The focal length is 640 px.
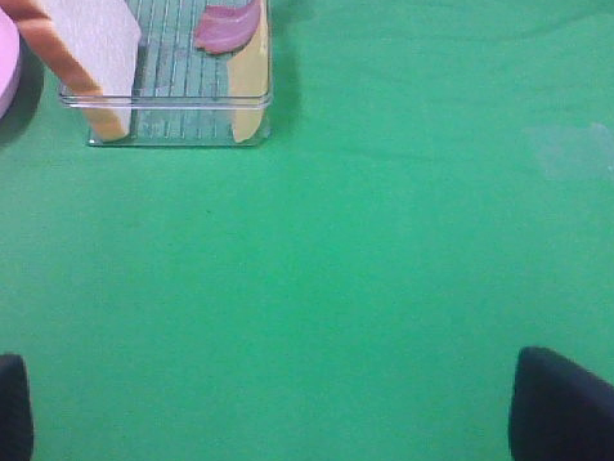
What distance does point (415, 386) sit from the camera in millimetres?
343

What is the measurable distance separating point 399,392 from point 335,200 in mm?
126

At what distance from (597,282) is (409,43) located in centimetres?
22.0

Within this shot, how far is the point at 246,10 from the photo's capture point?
0.492 meters

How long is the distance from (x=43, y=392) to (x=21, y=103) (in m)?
0.208

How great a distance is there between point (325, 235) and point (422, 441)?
12.9cm

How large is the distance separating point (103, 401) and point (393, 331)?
6.23 inches

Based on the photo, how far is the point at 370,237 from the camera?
0.392 m

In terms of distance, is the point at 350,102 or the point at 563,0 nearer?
the point at 350,102

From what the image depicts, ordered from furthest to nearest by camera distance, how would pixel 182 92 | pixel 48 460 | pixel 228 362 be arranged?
pixel 182 92, pixel 228 362, pixel 48 460

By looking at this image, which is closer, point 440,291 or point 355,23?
point 440,291

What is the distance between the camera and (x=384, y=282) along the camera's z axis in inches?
14.77

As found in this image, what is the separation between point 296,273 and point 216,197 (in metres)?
0.073

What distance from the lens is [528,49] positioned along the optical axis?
0.496 metres

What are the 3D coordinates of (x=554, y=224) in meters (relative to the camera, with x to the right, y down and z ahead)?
(0.151, -0.004, 0.407)

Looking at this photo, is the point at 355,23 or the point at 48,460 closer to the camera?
the point at 48,460

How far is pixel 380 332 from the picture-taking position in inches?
14.10

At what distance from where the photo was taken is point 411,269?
382 millimetres

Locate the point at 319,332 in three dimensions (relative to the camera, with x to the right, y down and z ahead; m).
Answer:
(0.007, 0.056, 0.355)

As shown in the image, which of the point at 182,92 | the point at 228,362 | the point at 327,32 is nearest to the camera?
the point at 228,362

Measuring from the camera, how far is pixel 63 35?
1.159 ft

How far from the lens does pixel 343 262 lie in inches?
14.98

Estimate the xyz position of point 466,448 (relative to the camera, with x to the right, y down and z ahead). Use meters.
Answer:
(0.079, 0.108, 0.328)
